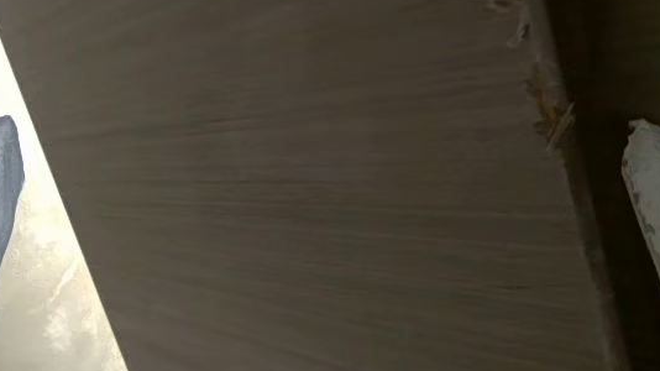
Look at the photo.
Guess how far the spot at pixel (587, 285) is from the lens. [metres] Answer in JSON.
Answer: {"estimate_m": 0.156}
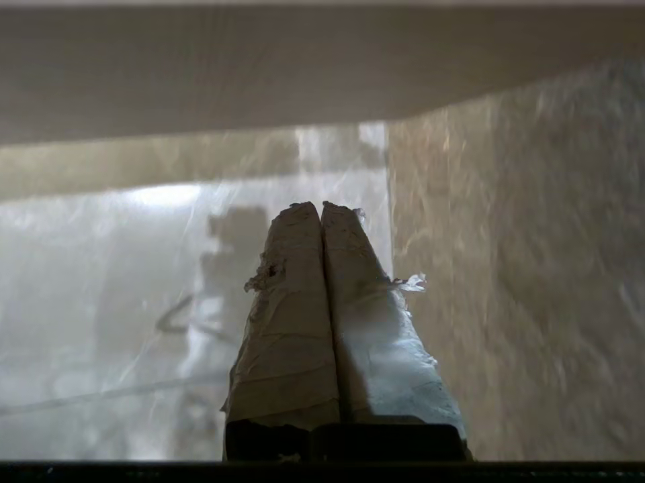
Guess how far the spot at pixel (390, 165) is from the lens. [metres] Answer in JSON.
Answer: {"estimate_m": 0.581}
